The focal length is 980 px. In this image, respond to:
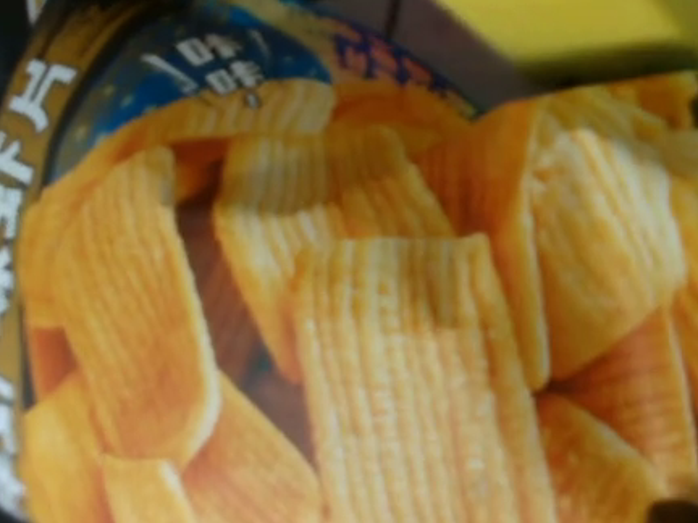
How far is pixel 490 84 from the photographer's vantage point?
18.7 centimetres

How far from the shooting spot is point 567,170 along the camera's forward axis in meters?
0.12

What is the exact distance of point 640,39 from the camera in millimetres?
152

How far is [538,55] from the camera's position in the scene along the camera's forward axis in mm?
163

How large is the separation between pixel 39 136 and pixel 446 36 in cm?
8.0

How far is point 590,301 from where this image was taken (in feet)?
0.37

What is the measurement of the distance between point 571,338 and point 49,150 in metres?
0.10

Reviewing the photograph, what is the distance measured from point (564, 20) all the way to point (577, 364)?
6.1 cm

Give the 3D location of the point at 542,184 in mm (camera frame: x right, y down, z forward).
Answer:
(23, -9, 117)

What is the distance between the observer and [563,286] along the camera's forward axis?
114 millimetres

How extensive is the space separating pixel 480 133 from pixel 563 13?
33mm

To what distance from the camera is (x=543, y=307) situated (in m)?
0.11

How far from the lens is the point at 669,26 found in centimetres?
14.7

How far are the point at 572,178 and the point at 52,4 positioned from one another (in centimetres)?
11.5

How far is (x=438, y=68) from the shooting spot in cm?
19.7

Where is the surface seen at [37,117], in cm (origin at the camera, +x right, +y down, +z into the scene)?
(-5.3, -2.4, 16.9)

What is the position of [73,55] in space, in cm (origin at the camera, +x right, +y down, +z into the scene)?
(-4.7, -3.5, 17.2)

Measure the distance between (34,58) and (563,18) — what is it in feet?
0.30
